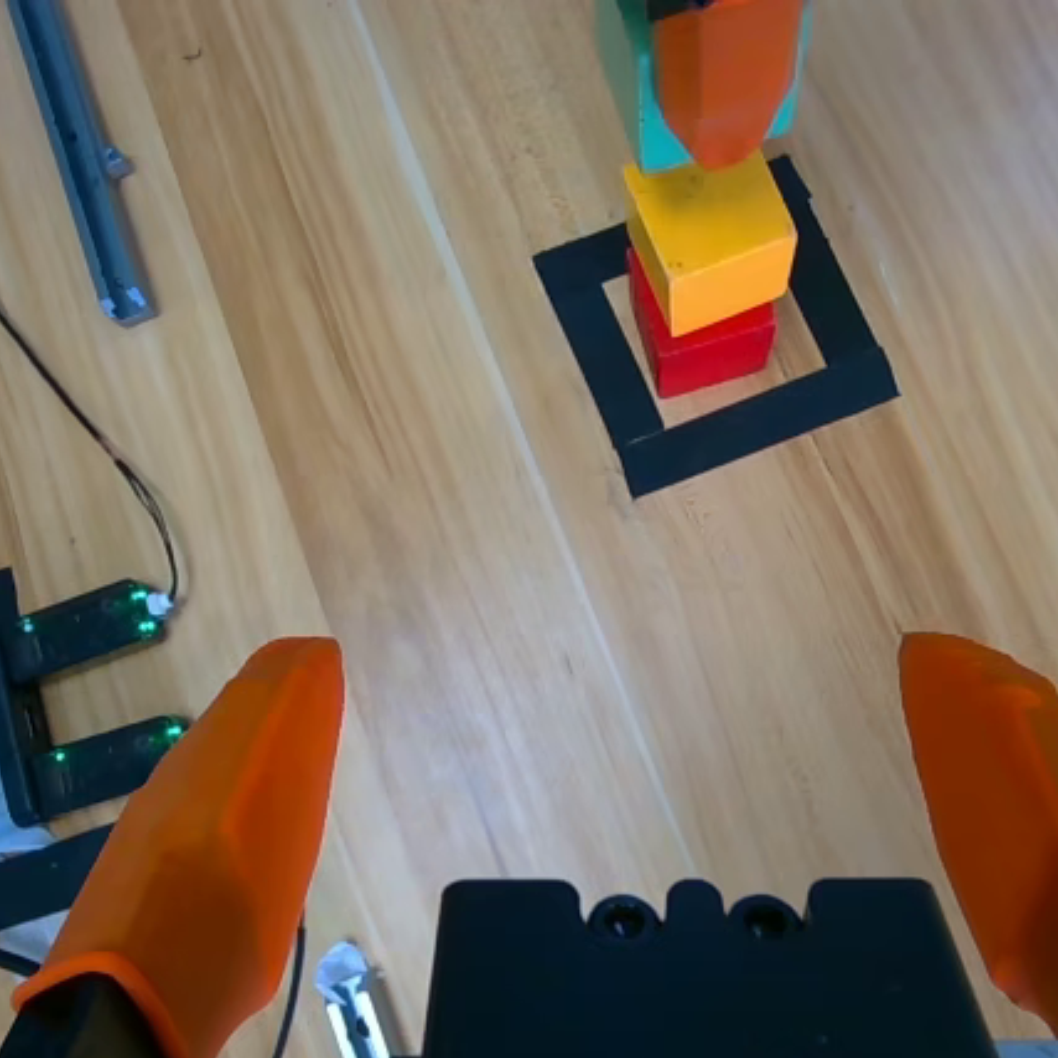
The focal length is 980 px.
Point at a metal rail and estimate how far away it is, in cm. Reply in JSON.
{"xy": [68, 147], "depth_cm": 37.2}
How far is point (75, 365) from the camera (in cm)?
37.5
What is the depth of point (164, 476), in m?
0.366
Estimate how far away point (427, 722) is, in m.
0.345
